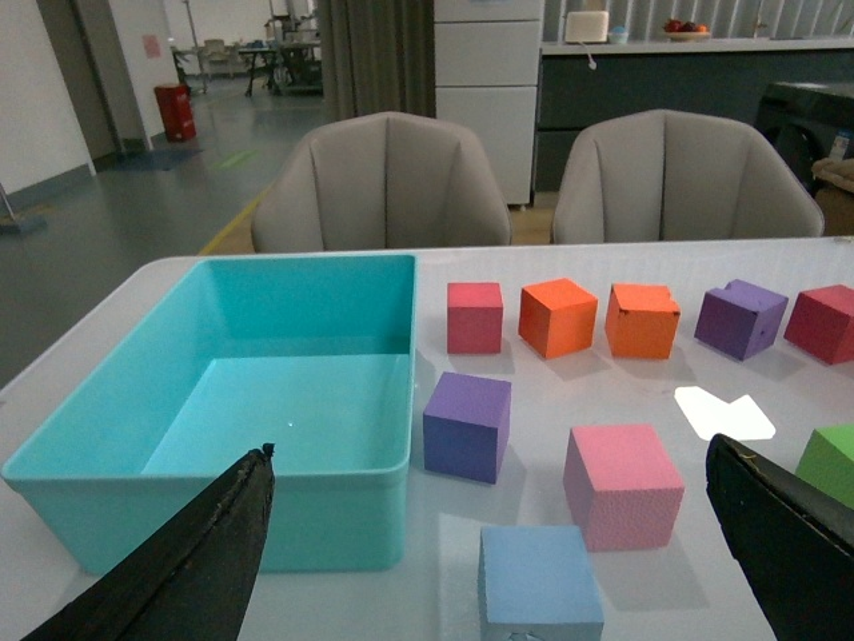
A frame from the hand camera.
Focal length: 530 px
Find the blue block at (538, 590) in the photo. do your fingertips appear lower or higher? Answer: Higher
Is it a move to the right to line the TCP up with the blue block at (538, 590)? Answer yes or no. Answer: Yes
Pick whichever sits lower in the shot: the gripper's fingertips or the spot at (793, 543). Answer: The spot at (793, 543)
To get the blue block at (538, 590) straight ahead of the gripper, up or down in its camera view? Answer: down
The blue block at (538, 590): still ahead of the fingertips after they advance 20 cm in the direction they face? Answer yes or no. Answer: No
